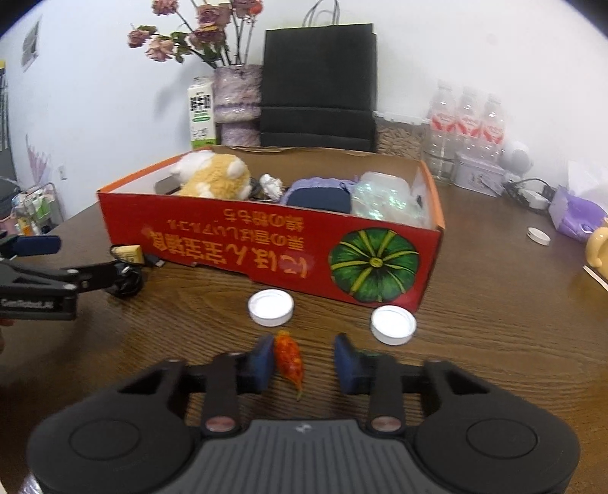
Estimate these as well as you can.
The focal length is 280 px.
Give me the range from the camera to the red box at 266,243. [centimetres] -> 19.8 centimetres
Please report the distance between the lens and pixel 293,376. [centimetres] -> 14.8 centimetres
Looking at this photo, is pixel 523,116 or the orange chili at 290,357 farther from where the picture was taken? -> pixel 523,116
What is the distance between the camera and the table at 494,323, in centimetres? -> 18.7 centimetres
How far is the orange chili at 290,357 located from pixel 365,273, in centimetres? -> 7.5 centimetres
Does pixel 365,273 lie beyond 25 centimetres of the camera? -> no
